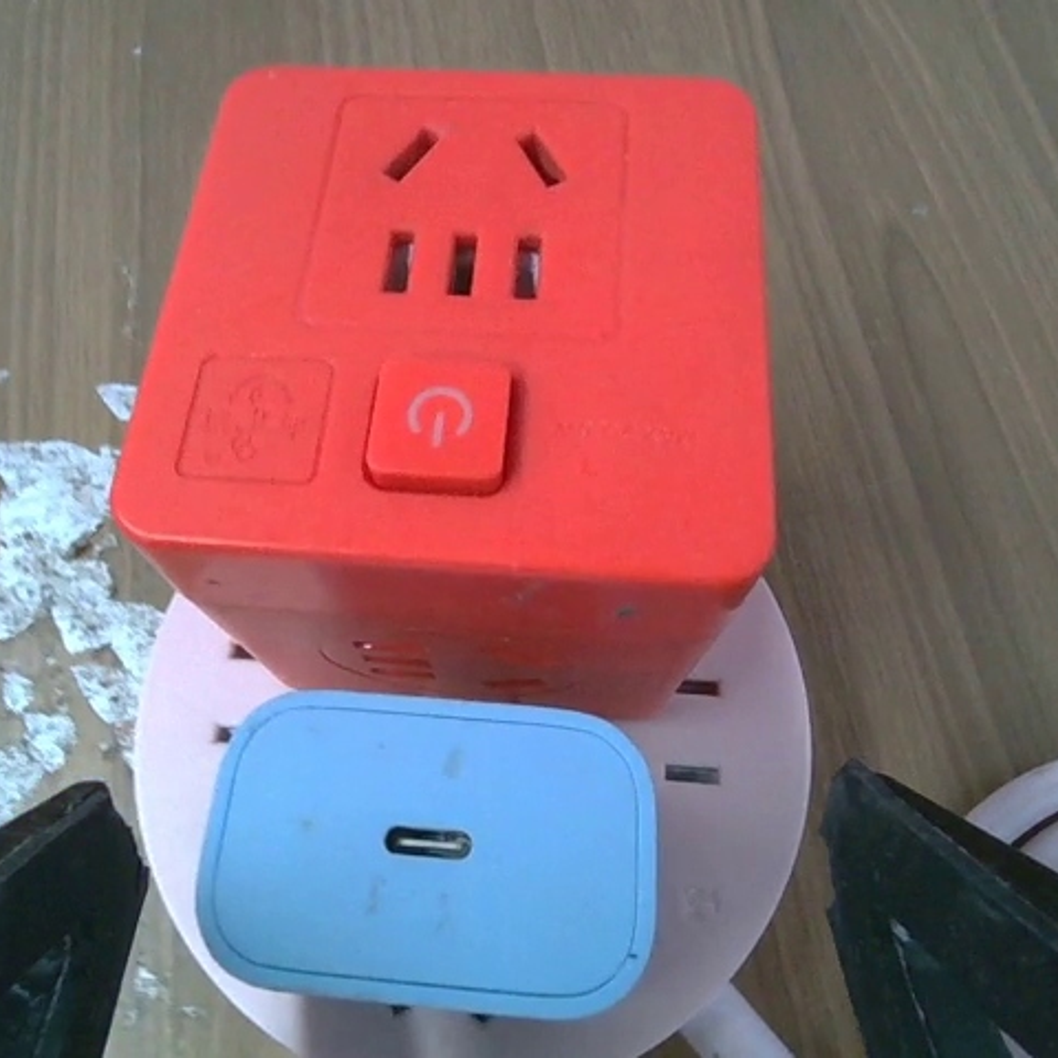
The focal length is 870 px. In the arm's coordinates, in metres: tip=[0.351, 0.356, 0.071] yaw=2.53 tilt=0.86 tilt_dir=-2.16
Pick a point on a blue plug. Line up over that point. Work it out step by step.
Blue plug: pixel (426, 849)
Spot straight below the gripper: (481, 828)
Gap right in the image ≈ -0.005 m
Gap up in the image ≈ -0.003 m
Image right, in the arm's axes = (cos(yaw), sin(yaw)) = (cos(2.53), sin(2.53)) = (-0.819, 0.574)
Image up, in the arm's axes = (-sin(yaw), cos(yaw)) = (-0.574, -0.819)
Move = gap right × image right + gap up × image up = -0.005 × (-0.819, 0.574) + (-0.003) × (-0.574, -0.819) = (0.006, 0.000) m
Target = tip + move = (0.351, 0.356) + (0.006, 0.000) = (0.357, 0.356) m
Length of the move = √(0.006² + 0.000²) = 0.006 m
Lined up before moving (within 0.02 m)? 0.006 < 0.02, so yes
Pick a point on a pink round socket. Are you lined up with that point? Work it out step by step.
Pink round socket: pixel (750, 772)
Spot straight below the gripper: (481, 828)
Gap right in the image ≈ 0.038 m
Gap up in the image ≈ 0.009 m
Image right, in the arm's axes = (cos(yaw), sin(yaw)) = (cos(2.53), sin(2.53)) = (-0.819, 0.574)
Image up, in the arm's axes = (-sin(yaw), cos(yaw)) = (-0.574, -0.819)
Move = gap right × image right + gap up × image up = 0.038 × (-0.819, 0.574) + 0.009 × (-0.574, -0.819) = (-0.036, 0.014) m
Target = tip + move = (0.351, 0.356) + (-0.036, 0.014) = (0.315, 0.370) m
Length of the move = √((-0.036)² + 0.014²) = 0.039 m
Lined up (within 0.02 m)? 0.039 ≥ 0.02, so no
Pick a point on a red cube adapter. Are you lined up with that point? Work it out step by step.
Red cube adapter: pixel (463, 353)
Spot straight below the gripper: (481, 828)
Gap right in the image ≈ 0.000 m
Gap up in the image ≈ 0.039 m
Image right, in the arm's axes = (cos(yaw), sin(yaw)) = (cos(2.53), sin(2.53)) = (-0.819, 0.574)
Image up, in the arm's axes = (-sin(yaw), cos(yaw)) = (-0.574, -0.819)
Move = gap right × image right + gap up × image up = 0.000 × (-0.819, 0.574) + 0.039 × (-0.574, -0.819) = (-0.022, -0.032) m
Target = tip + move = (0.351, 0.356) + (-0.022, -0.032) = (0.329, 0.324) m
Length of the move = √((-0.022)² + (-0.032)²) = 0.039 m
Lined up (within 0.02 m)? 0.039 ≥ 0.02, so no
